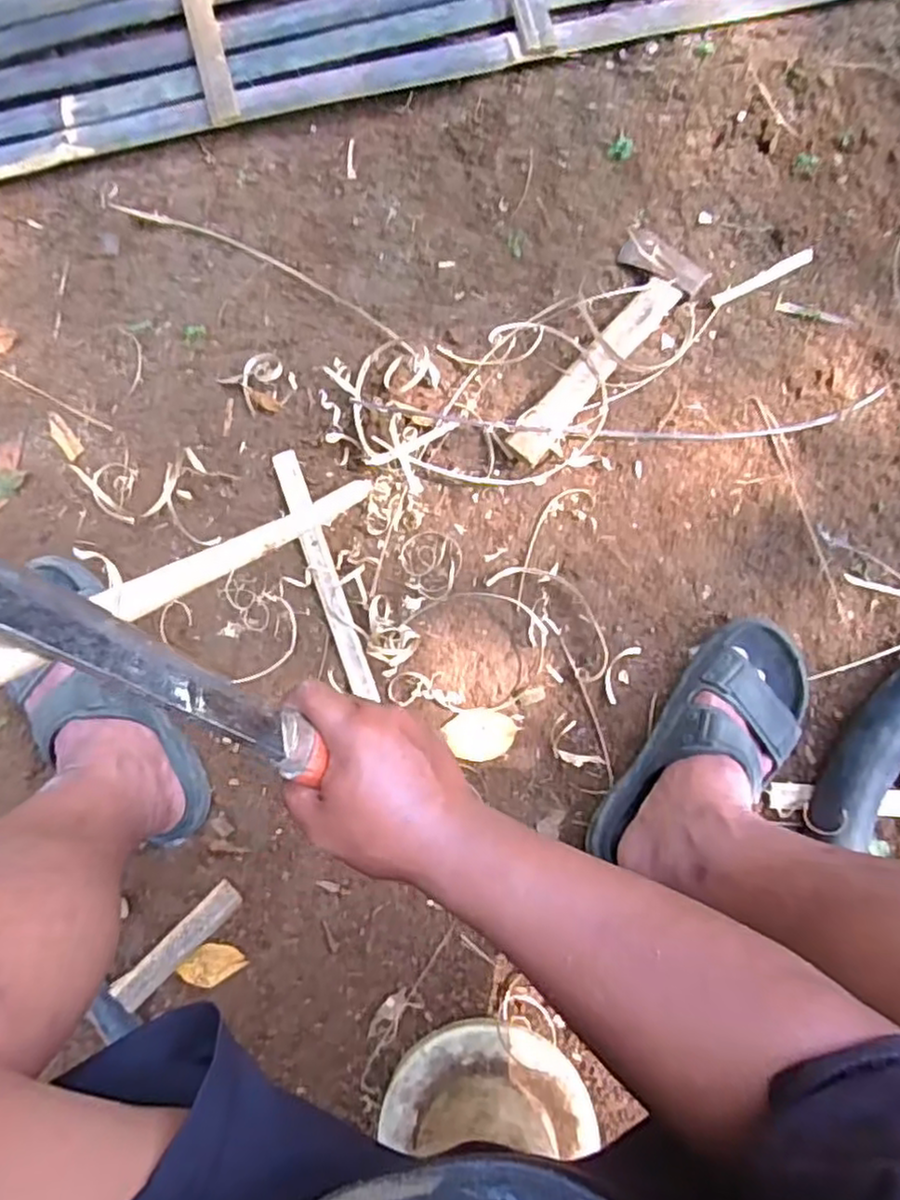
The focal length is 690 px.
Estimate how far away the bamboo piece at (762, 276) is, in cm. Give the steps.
Edges: (712, 305), (813, 252)
Physical size: about 11.9 cm
Apparent size = sqrt((813 - 712)^2 + (305 - 252)^2) = 114 px
Depth = focal length * physical size / apparent size = 690 * 11.9 / 114 = 72.0 cm
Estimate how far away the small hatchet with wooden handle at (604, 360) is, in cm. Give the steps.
Edges: (673, 247), (517, 457)
Physical size: about 26.3 cm
Apparent size = sqrt((673 - 517)^2 + (457 - 247)^2) = 262 px
Depth = focal length * physical size / apparent size = 690 * 26.3 / 262 = 69.3 cm
